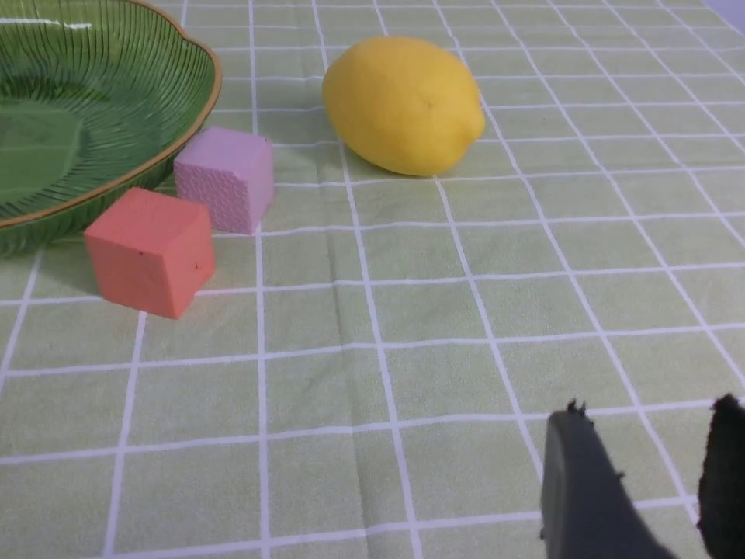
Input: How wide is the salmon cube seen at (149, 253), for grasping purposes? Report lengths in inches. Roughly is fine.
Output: Something like 2 in.
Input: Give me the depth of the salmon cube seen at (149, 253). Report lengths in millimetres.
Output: 275 mm or so.
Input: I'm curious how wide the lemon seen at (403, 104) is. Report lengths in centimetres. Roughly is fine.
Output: I'd say 8 cm.
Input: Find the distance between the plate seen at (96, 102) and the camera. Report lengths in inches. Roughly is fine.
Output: 17 in or so.
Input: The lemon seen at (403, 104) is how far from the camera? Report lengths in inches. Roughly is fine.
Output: 14 in, roughly.
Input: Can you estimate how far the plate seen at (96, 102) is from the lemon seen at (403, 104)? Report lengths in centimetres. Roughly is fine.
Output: It comes to 19 cm.
